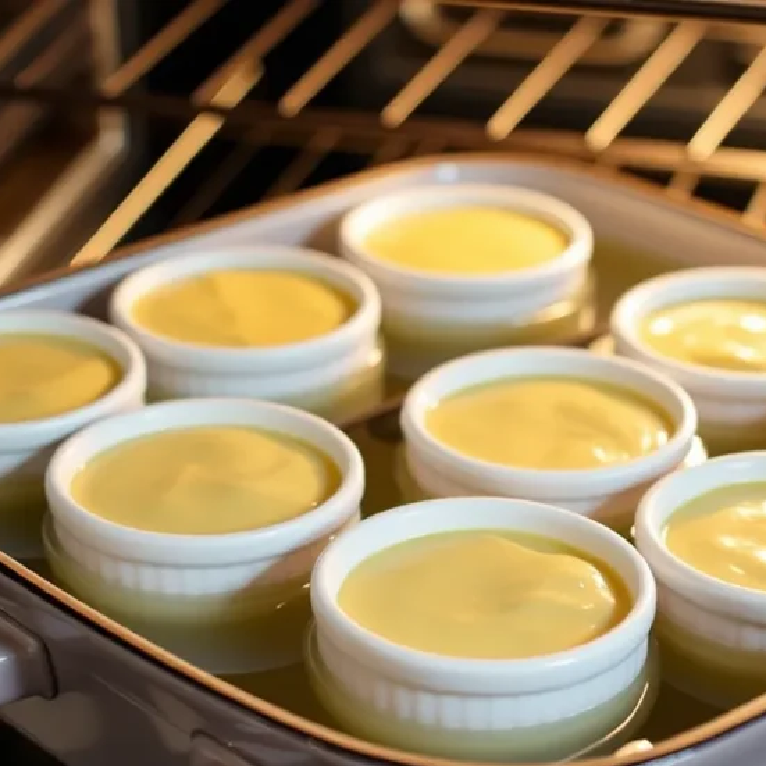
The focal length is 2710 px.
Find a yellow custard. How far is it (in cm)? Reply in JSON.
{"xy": [484, 594], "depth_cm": 74.6}
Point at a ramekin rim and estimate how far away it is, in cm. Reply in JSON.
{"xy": [483, 667], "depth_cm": 68.5}
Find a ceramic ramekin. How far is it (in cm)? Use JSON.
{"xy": [480, 687], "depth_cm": 68.6}
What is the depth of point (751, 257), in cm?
95.1
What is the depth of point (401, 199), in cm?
98.6
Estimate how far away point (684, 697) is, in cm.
74.8
